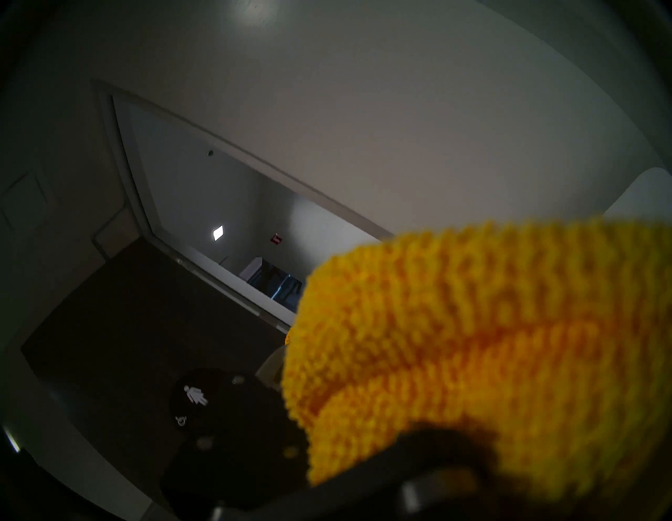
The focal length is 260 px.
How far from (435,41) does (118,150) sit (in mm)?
1268

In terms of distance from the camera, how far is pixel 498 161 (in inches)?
15.17

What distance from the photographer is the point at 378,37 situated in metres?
0.34

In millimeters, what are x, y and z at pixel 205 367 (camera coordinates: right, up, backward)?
(-572, -467, -1065)

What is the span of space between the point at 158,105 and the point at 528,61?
2.852ft

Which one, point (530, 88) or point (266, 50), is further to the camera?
point (266, 50)

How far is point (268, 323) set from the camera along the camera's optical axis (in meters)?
1.30

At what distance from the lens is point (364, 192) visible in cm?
54.1

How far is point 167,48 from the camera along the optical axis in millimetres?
487

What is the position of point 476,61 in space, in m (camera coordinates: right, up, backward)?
(0.199, 0.284, -0.306)

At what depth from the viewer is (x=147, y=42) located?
48.8cm

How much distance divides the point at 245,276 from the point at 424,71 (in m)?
3.75

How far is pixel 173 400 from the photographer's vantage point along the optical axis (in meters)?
0.94

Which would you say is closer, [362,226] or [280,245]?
[362,226]

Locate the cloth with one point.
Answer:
(473,345)

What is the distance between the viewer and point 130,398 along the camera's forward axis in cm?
88.1

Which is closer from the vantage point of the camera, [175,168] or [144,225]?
[144,225]

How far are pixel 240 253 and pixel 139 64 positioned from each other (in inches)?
116.33
